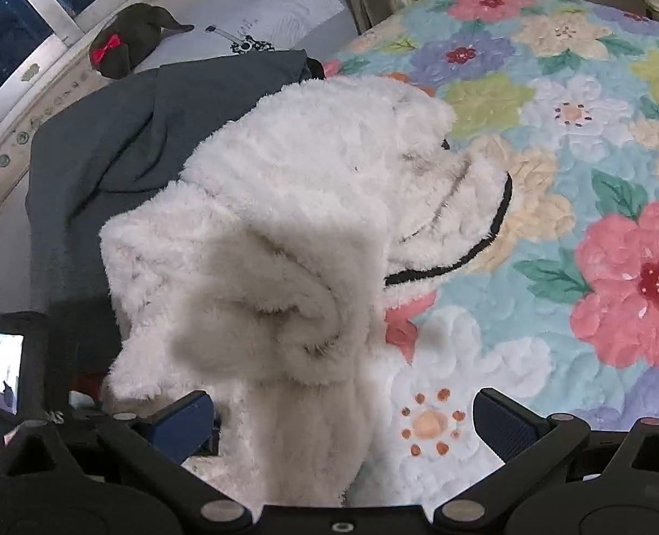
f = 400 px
please estimate depth for the spot at x=104, y=45
60.6 cm
Can you tell how far the spot at x=45, y=146 is from the camera?
32.9 cm
What depth would a depth sensor at the camera report for the spot at x=554, y=506?
4.9 cm
